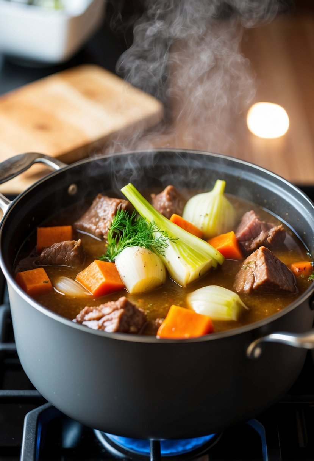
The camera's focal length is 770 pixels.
Compute the real length of the beef chunk located at (x=113, y=317). Report lengths in centimetres.
about 5.0 centimetres

So how far is the beef chunk located at (x=113, y=317) from the diced carrot located at (x=184, y=324), in centimetres?
about 5.1 centimetres

Where along the depth axis is the diced carrot located at (x=184, y=324), counting from the camera, in centimetres?
about 55.0 centimetres

Let me check the distance from the green herb sprig located at (x=134, y=235) to the burner flame located at (x=164, y=445). Report lengths in centimetres.
about 16.8 centimetres

